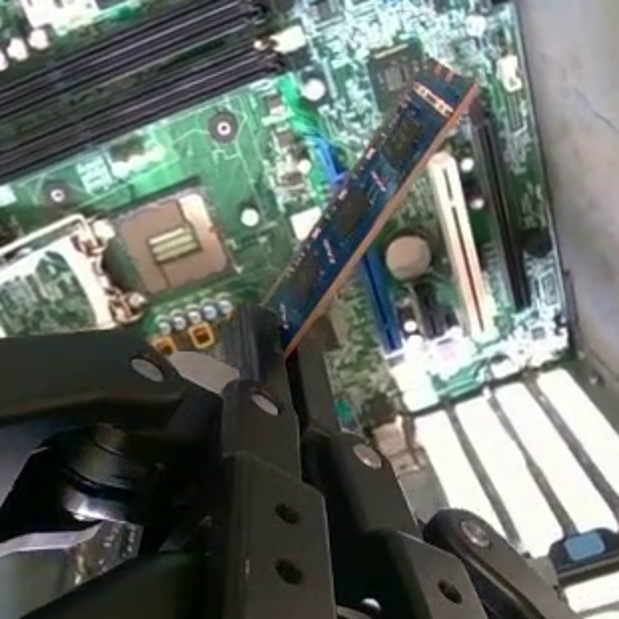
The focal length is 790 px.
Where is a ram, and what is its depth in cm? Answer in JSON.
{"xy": [368, 206], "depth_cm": 15.0}
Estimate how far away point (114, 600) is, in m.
0.076
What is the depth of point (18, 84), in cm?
30.3
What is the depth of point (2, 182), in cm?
32.2
